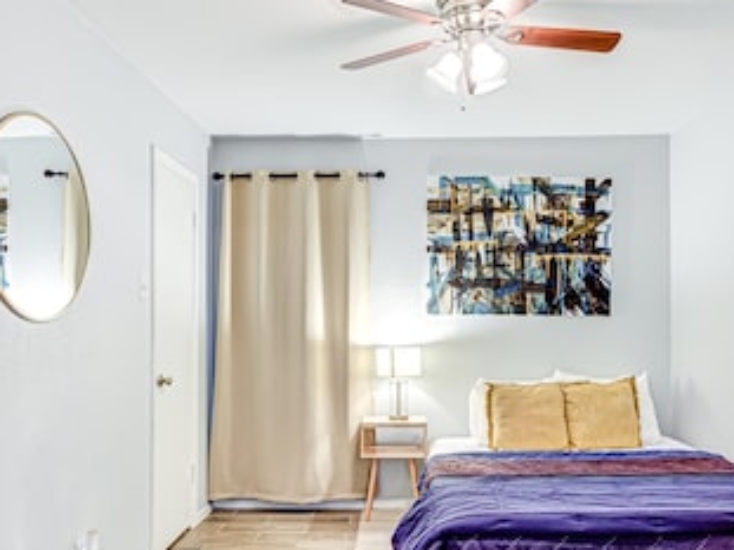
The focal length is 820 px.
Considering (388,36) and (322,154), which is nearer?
(388,36)

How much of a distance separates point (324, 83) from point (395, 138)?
51.1 inches

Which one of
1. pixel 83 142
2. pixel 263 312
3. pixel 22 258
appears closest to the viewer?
pixel 22 258

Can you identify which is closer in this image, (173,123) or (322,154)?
(173,123)

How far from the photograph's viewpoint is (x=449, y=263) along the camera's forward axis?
5340 mm

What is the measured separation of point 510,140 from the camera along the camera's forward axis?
5.36m

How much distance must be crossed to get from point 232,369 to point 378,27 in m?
2.70

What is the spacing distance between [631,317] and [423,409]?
1491 mm

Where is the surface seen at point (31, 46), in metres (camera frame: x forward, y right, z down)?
(2.87, -1.13, -0.77)

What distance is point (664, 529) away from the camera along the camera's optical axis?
2758 millimetres

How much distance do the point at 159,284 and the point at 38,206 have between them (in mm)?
1452

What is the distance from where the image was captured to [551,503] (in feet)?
10.1

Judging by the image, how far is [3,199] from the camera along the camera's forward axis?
103 inches

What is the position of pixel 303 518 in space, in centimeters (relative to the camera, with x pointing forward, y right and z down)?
(504, -39, 152)

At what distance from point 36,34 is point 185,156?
190 cm

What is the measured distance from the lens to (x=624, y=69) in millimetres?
3892

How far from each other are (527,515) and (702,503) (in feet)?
2.25

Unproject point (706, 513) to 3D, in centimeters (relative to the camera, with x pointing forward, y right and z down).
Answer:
(282, 122, 85)

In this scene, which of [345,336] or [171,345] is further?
[345,336]

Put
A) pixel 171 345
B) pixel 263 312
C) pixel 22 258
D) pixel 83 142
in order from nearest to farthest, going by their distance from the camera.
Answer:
pixel 22 258 → pixel 83 142 → pixel 171 345 → pixel 263 312

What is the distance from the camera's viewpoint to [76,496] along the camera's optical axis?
3149mm

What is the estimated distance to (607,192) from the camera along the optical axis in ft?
17.4

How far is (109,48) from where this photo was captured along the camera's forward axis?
359cm
